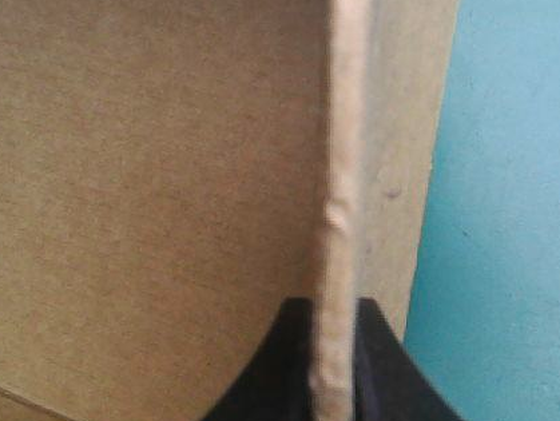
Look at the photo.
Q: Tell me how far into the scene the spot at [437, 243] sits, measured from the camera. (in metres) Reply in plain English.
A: The z-distance from the camera to the spot at [437, 243] is 0.294 metres.
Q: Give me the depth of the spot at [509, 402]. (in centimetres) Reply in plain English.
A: The spot at [509, 402] lies at roughly 28.4 centimetres from the camera.
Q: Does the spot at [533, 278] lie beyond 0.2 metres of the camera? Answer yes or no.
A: yes
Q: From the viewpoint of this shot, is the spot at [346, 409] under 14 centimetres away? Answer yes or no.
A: yes
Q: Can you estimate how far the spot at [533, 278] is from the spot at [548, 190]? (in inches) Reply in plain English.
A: The spot at [533, 278] lies at a distance from the spot at [548, 190] of about 1.5 inches.
